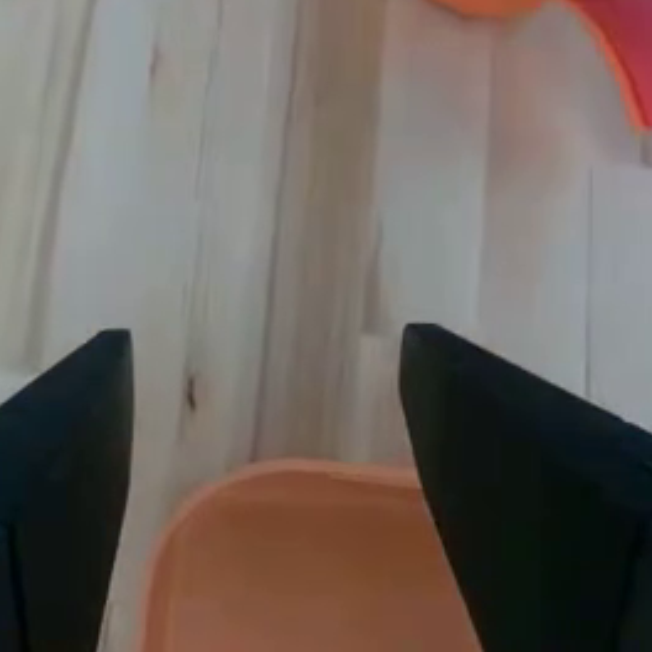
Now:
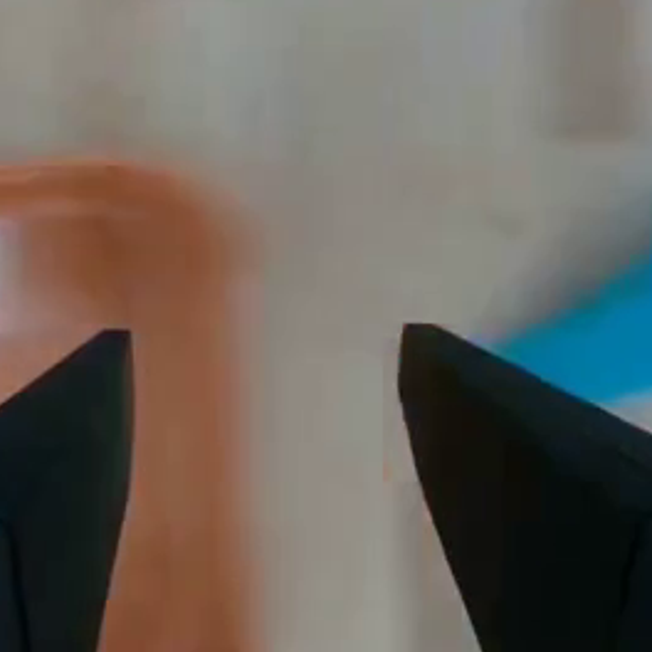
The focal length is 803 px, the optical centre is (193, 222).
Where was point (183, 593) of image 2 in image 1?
out of view
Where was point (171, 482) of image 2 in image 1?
out of view
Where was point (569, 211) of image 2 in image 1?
out of view
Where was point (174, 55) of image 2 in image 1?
hidden
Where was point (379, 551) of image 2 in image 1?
out of view
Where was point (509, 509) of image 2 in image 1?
on the gripper
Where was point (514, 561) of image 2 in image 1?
on the gripper
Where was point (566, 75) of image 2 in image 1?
out of view
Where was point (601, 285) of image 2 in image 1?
out of view
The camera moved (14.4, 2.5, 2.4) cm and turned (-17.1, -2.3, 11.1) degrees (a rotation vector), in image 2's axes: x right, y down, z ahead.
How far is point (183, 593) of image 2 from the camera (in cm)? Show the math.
In image 1: out of view, so can't triangulate
Depth by eye ≈ 27.4 cm
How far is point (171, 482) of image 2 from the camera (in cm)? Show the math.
In image 1: out of view, so can't triangulate
Depth by eye ≈ 27.2 cm
